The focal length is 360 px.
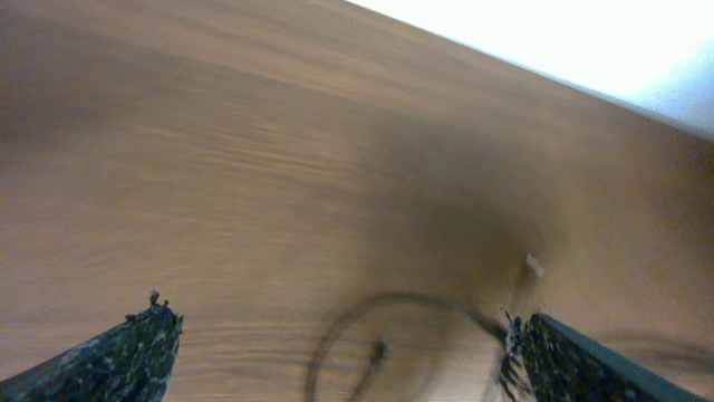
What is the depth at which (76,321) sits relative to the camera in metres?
0.241

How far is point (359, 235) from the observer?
0.344m

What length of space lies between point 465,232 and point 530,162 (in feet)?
0.532

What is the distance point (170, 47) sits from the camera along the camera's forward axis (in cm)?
33.6

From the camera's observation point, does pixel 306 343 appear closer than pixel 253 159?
Yes

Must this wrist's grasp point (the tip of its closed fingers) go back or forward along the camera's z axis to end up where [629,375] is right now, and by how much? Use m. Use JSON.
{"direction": "back", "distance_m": 0.030}

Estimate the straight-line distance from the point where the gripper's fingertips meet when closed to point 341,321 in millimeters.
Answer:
224

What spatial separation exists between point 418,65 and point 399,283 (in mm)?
277

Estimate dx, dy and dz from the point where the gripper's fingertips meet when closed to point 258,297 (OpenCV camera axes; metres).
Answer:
(-0.079, 0.043, 0.195)

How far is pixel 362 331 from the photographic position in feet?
1.025

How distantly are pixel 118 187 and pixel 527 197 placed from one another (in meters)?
0.432

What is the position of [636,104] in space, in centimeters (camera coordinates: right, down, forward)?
(48.6, -16.9, 62.5)

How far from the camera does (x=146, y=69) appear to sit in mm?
320

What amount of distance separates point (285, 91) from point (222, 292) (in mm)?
204

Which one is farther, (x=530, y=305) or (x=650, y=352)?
(x=650, y=352)

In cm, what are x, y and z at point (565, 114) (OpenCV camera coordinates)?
(31.3, -13.2, 54.4)

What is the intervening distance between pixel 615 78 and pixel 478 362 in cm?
50.6

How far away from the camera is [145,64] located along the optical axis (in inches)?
12.65

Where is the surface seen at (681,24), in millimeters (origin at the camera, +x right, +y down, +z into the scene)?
(426, -234, 473)

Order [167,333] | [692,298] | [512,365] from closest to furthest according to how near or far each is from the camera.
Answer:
[167,333] < [512,365] < [692,298]

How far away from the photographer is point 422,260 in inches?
14.17

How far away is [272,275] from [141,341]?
0.741ft

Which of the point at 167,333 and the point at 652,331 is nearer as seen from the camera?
the point at 167,333

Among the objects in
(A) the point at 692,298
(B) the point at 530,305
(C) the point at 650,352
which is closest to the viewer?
(B) the point at 530,305

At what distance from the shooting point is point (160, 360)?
8.6 cm

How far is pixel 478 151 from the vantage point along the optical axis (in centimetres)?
44.4

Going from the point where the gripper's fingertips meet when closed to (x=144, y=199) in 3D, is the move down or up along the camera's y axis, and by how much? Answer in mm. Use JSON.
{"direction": "up", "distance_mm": 35}
